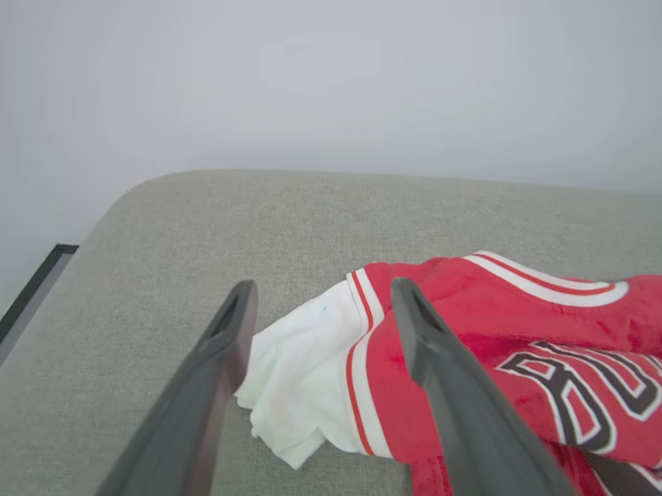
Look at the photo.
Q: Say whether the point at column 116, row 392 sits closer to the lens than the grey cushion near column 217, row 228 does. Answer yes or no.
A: yes
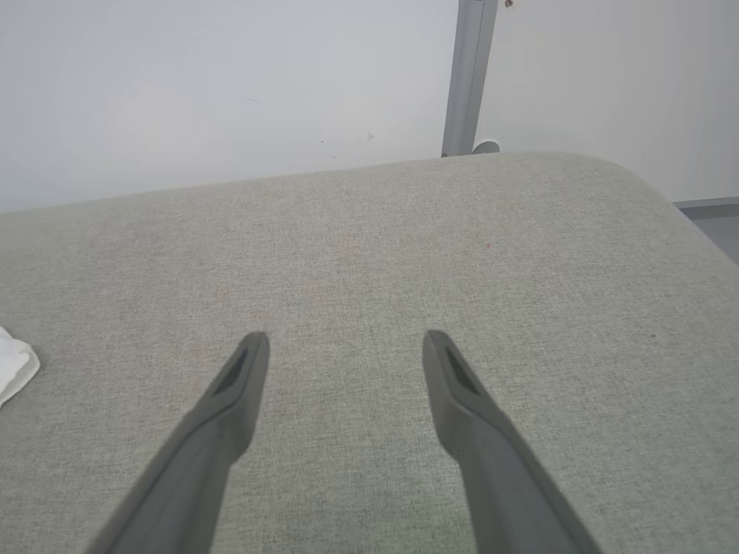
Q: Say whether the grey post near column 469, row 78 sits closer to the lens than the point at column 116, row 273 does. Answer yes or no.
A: no
